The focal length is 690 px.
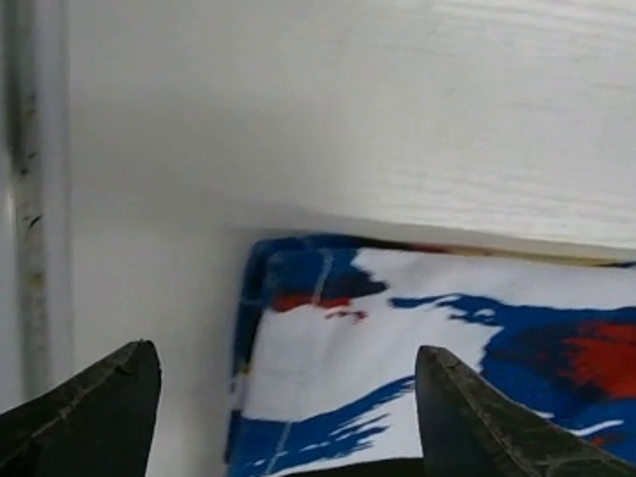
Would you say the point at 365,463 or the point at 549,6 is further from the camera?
the point at 365,463

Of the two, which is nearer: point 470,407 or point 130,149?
point 470,407

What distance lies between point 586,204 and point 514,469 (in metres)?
0.142

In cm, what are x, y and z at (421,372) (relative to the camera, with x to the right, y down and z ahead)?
(2.1, 2.7, 13.9)

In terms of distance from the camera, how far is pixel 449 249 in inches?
8.16

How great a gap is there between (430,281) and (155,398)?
0.309ft

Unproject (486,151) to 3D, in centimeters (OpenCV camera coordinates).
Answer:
(4.8, -2.4, 19.7)

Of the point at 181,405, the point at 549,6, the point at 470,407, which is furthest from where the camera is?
the point at 181,405

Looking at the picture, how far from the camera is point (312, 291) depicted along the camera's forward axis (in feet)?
0.660

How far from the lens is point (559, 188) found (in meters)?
0.202

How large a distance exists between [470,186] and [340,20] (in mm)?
59

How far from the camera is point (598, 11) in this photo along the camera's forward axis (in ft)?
0.610

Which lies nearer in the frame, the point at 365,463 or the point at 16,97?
the point at 16,97

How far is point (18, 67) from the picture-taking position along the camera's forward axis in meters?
0.183

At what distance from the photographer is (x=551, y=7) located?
0.185m

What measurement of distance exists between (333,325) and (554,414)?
0.268ft

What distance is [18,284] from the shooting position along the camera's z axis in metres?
0.204

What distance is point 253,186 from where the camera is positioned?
19.6 cm

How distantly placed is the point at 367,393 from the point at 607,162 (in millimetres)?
100

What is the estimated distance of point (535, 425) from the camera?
9.6 centimetres

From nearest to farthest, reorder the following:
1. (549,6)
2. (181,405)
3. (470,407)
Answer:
(470,407)
(549,6)
(181,405)

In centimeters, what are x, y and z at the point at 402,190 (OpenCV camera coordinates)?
(2.4, -1.4, 19.9)

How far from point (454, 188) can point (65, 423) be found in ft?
0.442
